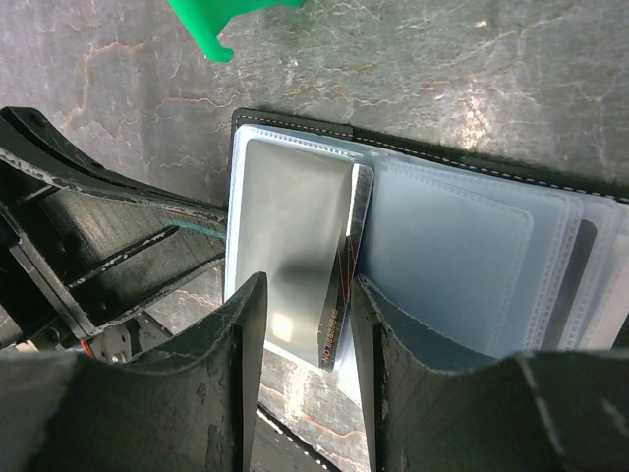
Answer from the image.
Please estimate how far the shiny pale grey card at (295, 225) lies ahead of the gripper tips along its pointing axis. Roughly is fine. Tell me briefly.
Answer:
About 15 millimeters along the axis.
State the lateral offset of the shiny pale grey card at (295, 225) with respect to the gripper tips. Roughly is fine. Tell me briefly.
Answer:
Approximately 4 millimeters to the left.
